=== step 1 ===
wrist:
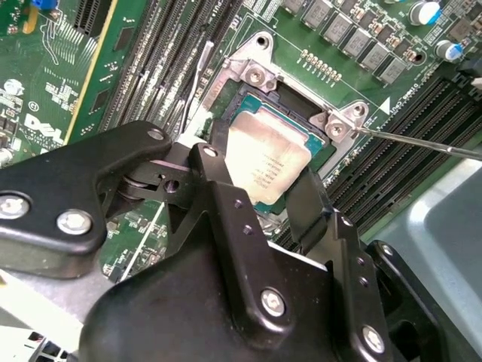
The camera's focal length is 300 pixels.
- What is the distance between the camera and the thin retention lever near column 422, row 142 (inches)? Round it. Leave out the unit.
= 4
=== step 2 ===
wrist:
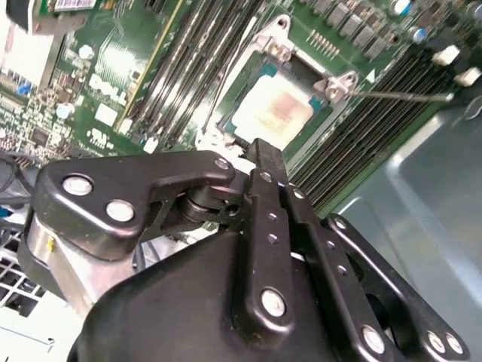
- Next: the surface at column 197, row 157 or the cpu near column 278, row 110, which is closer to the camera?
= surface at column 197, row 157
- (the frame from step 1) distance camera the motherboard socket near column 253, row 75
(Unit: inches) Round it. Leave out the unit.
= 5
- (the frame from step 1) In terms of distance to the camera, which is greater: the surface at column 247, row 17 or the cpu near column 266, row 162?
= cpu near column 266, row 162
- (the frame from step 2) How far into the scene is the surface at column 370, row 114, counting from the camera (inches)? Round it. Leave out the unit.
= 8
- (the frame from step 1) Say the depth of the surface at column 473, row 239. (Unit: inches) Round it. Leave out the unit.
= 5
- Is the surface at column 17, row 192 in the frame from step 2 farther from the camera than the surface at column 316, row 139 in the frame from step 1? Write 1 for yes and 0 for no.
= 1
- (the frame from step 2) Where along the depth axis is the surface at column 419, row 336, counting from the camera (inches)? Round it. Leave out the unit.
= 3
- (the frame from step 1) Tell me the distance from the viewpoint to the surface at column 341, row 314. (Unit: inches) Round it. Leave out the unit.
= 3
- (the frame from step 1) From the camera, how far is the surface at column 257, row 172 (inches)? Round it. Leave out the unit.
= 6
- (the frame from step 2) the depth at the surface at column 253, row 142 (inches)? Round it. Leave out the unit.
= 6
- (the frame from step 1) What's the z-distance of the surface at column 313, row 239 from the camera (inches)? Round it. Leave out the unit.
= 5
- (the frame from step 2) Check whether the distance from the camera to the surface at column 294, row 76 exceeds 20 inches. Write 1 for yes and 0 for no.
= 0
